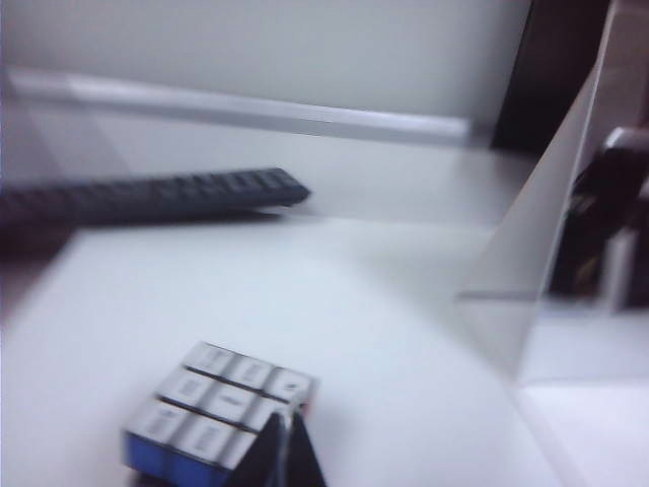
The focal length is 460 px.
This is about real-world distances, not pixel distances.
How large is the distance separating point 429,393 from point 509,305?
0.105 metres

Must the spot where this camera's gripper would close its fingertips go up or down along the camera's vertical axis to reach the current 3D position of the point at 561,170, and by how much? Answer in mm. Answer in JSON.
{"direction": "up", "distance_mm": 84}

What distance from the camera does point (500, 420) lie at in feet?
0.929

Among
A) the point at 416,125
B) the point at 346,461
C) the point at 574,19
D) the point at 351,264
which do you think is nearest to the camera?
the point at 346,461

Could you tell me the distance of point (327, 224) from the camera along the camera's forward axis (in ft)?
1.689

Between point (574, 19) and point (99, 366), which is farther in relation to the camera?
point (574, 19)

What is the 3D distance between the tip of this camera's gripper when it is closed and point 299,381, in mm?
123

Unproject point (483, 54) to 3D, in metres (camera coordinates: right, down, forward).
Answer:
(0.194, -0.246, 0.598)

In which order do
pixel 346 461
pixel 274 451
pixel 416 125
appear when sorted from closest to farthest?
1. pixel 274 451
2. pixel 346 461
3. pixel 416 125

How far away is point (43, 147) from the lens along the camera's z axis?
56.8cm

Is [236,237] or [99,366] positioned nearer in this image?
[99,366]

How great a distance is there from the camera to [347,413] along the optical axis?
26.7cm

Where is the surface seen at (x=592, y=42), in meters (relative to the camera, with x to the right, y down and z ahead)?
(0.287, -0.224, 0.510)

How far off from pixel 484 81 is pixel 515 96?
0.067 metres

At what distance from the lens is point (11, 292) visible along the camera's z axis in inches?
15.03

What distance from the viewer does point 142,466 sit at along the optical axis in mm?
183

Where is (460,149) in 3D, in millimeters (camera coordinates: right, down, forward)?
(173, -129, 623)

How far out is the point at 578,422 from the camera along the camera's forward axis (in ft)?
0.955

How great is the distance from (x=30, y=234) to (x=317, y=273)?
0.261 meters

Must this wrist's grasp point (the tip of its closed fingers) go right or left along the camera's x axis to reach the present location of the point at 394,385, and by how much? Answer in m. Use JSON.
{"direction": "right", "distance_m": 0.049}

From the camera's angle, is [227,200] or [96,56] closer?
[227,200]

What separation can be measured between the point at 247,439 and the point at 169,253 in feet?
0.836

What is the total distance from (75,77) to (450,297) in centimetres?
50.8

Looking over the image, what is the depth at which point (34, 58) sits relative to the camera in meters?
0.548

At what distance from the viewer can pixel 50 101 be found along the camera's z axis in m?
0.547

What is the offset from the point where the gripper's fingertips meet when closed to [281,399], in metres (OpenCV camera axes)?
(-0.013, 0.030, 0.107)

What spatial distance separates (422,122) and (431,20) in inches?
4.78
